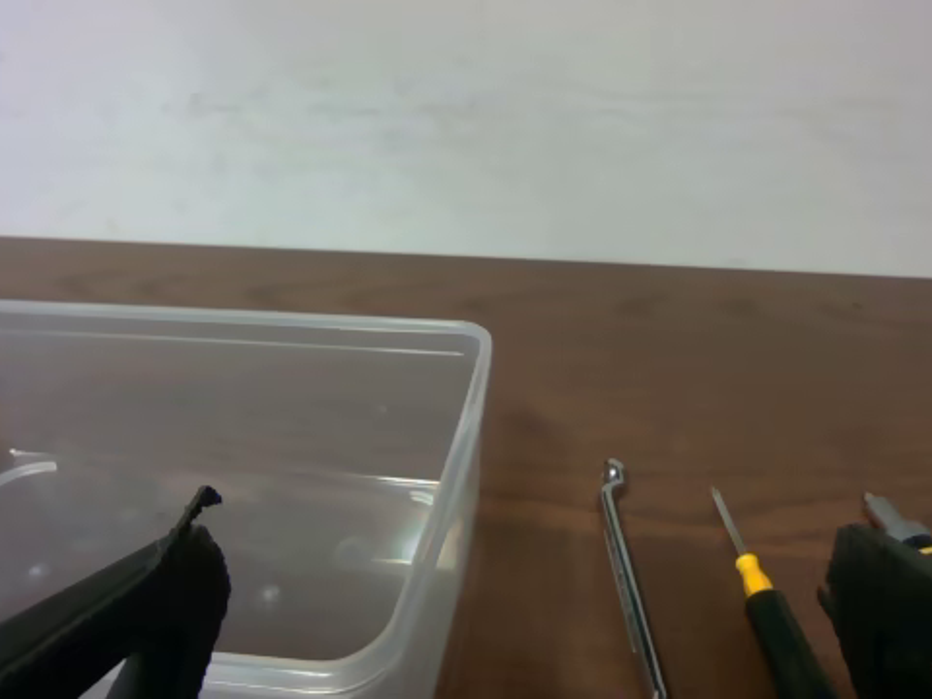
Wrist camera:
**Question:** Starting from the centre of the picture, which direction leads toward the fat black-and-yellow screwdriver at 787,649, right or left?
**Answer:** right

**Question:** Would tapping the fat black-and-yellow screwdriver at 787,649 from the right move it closer to the middle of the image?
**Answer:** yes

